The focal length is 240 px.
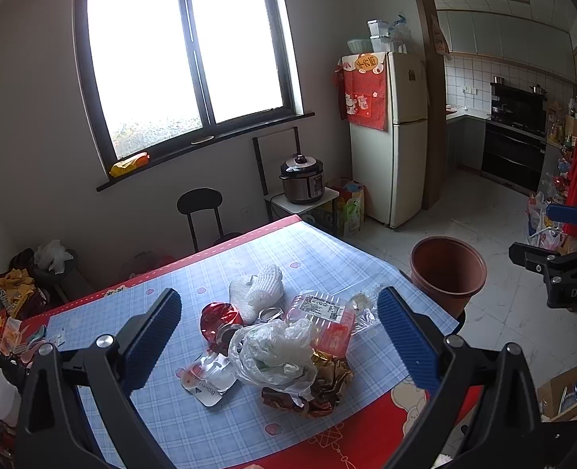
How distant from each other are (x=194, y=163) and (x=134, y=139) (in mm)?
436

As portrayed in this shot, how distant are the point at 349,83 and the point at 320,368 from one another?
1838 millimetres

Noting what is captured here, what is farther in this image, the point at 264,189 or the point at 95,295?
the point at 264,189

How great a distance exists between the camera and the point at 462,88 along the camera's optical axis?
96.21 inches

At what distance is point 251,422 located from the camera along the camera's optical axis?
13.39 inches

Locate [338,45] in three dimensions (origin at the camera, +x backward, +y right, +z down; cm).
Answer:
(-153.7, 43.0, -153.7)

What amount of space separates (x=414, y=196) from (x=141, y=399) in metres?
2.172

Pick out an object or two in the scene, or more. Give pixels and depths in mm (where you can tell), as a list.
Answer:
- crumpled white plastic bag (275, 349): 353 mm
- clear labelled food tray (325, 317)
- table (170, 419): 335 mm
- brown bin (449, 275): 723 mm

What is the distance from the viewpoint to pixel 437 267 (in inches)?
29.06

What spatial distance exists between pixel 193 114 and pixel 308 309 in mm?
1465

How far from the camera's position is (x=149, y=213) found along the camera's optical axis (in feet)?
4.342

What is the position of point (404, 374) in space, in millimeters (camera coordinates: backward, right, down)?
(-370, 220, 266)

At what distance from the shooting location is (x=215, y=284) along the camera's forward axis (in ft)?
2.136

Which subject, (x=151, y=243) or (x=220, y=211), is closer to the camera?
(x=151, y=243)

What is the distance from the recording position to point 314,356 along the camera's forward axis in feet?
1.319

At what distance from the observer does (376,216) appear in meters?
1.984

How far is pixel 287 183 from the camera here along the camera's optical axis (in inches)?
59.29

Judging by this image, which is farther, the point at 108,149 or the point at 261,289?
the point at 108,149
